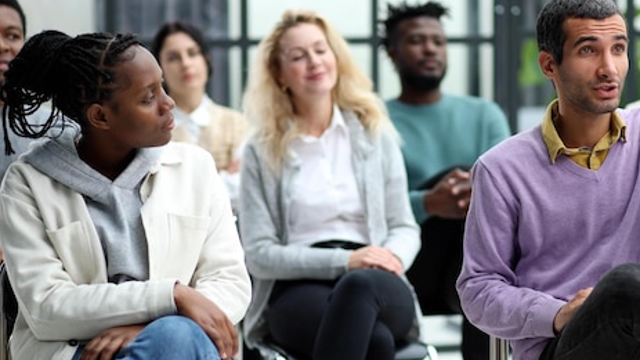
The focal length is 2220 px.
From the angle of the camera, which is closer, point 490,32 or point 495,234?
point 495,234

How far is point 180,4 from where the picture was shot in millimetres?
8324

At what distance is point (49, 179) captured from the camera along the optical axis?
4.08m

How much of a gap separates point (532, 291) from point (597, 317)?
0.35 meters

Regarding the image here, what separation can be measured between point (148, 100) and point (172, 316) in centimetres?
50

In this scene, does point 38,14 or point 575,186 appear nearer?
point 575,186

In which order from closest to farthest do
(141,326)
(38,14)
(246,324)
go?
(141,326), (246,324), (38,14)

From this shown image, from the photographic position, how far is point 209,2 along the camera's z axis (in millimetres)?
8316

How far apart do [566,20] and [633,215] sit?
1.22 feet

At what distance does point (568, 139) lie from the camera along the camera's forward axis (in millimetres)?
4086

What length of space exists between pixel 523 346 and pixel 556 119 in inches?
17.7

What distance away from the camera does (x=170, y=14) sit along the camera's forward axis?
8.32m

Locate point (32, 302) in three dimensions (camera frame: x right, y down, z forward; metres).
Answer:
(-0.51, 0.22, 3.93)

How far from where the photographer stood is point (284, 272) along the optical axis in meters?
5.41

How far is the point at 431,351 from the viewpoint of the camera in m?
5.12

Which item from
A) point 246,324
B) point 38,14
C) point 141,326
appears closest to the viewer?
point 141,326

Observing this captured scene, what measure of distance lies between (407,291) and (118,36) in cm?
133

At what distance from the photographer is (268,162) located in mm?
5651

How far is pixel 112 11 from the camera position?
8.01 meters

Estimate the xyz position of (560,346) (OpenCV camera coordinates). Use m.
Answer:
(0.40, 0.28, 3.69)

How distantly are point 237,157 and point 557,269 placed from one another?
2841 millimetres

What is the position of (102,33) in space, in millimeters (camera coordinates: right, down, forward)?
(-411, -276, 4206)

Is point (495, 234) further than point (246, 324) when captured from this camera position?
No
